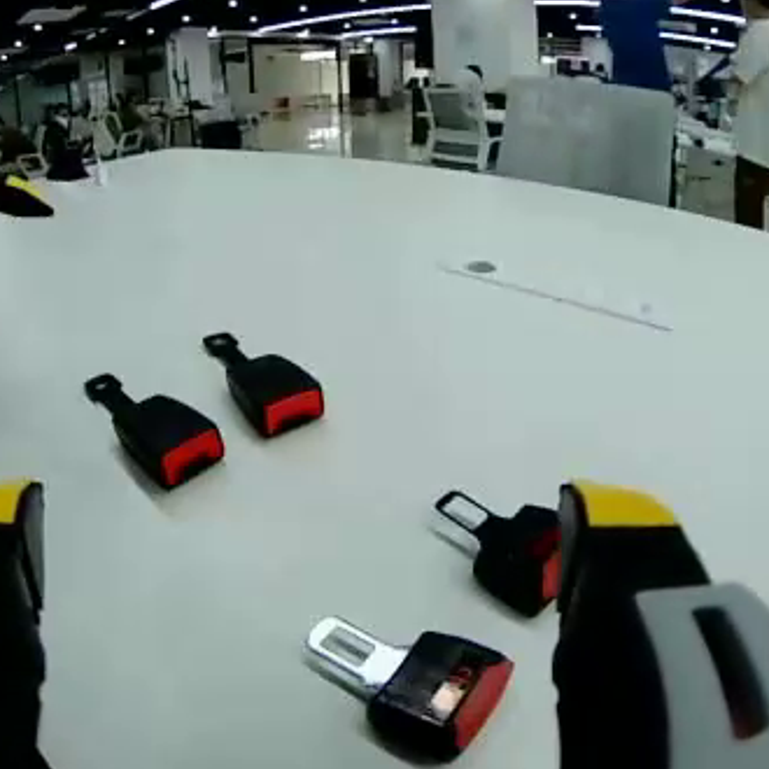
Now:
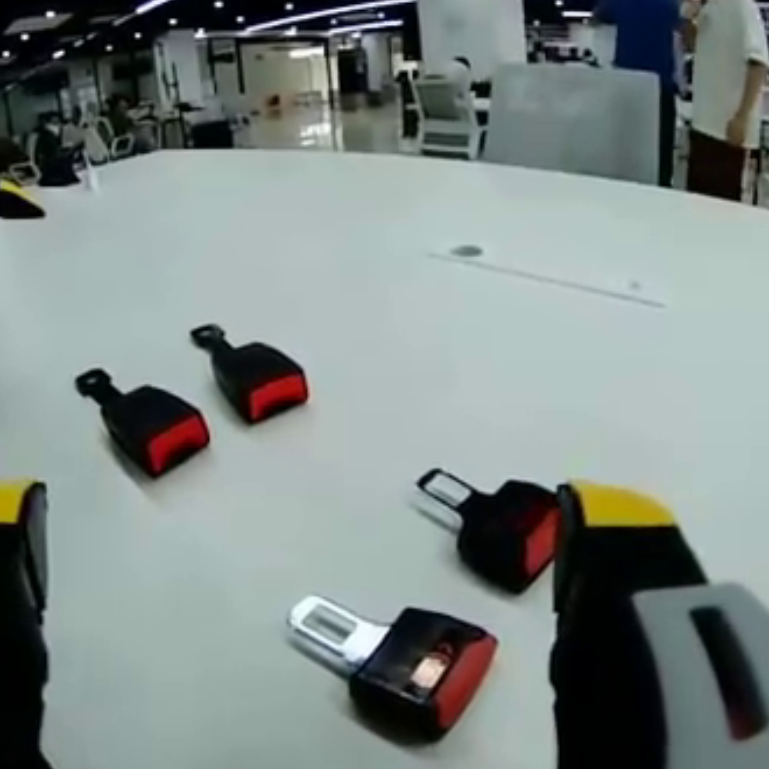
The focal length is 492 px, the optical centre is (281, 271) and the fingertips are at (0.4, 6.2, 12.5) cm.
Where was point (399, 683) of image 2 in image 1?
[419, 706]
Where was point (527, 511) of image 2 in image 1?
[545, 537]
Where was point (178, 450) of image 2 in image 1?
[192, 464]
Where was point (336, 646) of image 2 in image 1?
[355, 668]
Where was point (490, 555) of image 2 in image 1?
[507, 579]
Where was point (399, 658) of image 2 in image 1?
[419, 681]
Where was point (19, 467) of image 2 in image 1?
[28, 472]
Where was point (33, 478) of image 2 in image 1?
[30, 478]
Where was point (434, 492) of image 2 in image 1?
[451, 514]
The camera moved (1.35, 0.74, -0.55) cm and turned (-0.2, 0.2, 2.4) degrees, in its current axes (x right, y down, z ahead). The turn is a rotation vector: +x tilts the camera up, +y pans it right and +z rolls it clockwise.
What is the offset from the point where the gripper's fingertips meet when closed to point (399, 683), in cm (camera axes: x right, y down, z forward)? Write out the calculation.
In image 1: (419, 706)
Lens distortion: too large to triangulate
Depth ~ 12.8 cm
Right of the camera ~ 4.3 cm
Down from the camera ~ 15.0 cm
Offset = (right, down, depth) - fingertips = (4.3, 15.0, 12.8) - (0.4, 6.2, 12.5) = (3.9, 8.8, 0.3) cm
Between the fingers? no
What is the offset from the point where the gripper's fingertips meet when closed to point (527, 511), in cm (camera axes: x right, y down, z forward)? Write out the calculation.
In image 1: (545, 537)
Lens distortion: too large to triangulate
Depth ~ 19.1 cm
Right of the camera ~ 11.6 cm
Down from the camera ~ 11.3 cm
Offset = (right, down, depth) - fingertips = (11.6, 11.3, 19.1) - (0.4, 6.2, 12.5) = (11.2, 5.1, 6.6) cm
Between the fingers? no
